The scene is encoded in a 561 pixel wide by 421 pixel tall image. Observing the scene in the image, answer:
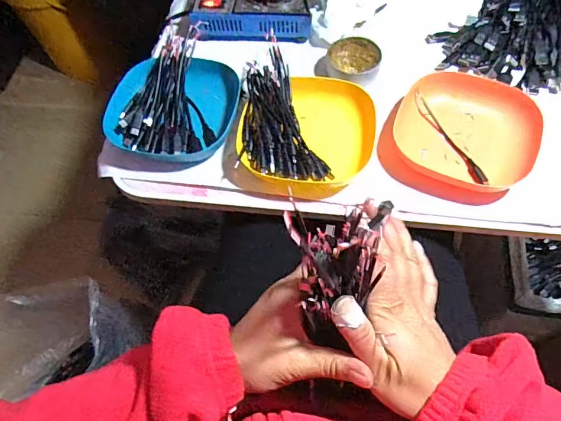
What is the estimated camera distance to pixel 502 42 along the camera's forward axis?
499 millimetres

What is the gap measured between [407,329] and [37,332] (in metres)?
0.618

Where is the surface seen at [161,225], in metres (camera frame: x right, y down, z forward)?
(-0.245, 0.031, 0.889)

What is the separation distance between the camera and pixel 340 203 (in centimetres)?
43.4

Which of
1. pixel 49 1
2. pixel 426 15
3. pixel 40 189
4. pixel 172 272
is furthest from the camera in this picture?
pixel 40 189

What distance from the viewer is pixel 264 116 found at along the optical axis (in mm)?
452

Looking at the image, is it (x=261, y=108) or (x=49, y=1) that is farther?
(x=49, y=1)

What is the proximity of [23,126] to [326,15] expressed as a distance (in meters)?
1.164

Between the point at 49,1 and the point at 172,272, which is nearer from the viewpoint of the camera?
the point at 172,272

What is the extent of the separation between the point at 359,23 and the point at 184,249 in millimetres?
562

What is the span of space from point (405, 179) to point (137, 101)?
308 mm

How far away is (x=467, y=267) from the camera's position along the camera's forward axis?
0.745 m

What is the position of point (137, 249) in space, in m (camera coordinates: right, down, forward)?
(-0.293, 0.079, 0.886)

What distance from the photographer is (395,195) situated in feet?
1.433

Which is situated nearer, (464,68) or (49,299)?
(464,68)

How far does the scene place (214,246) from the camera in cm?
89.5

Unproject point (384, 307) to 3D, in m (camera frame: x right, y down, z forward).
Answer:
(0.075, 0.070, 0.306)

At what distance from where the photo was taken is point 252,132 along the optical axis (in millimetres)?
447

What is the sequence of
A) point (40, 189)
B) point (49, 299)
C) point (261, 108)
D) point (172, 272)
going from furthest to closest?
point (40, 189) > point (172, 272) > point (49, 299) > point (261, 108)

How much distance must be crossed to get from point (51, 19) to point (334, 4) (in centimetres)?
94.0

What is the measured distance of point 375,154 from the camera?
0.452 m

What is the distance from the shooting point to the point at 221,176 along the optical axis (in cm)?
45.3

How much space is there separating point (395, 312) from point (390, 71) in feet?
1.055
